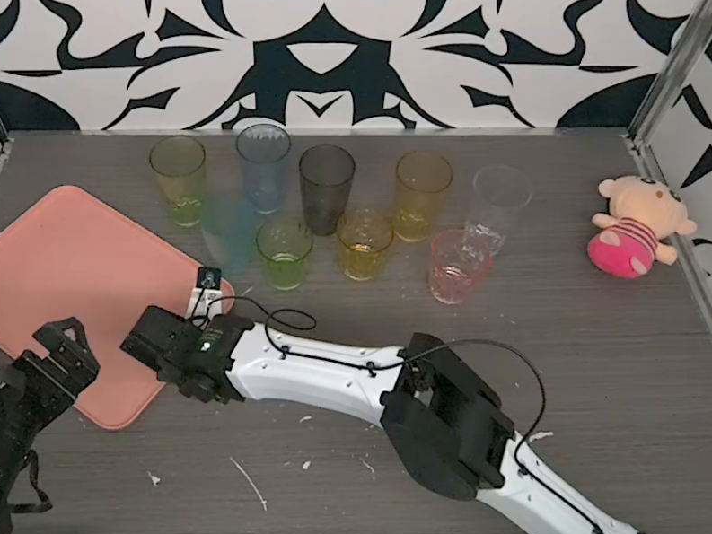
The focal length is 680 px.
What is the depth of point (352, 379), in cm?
60.8
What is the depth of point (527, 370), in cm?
58.0
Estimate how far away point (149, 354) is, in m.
0.753
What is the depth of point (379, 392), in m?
0.585
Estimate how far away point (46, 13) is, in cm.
109.6
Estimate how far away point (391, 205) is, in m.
1.037
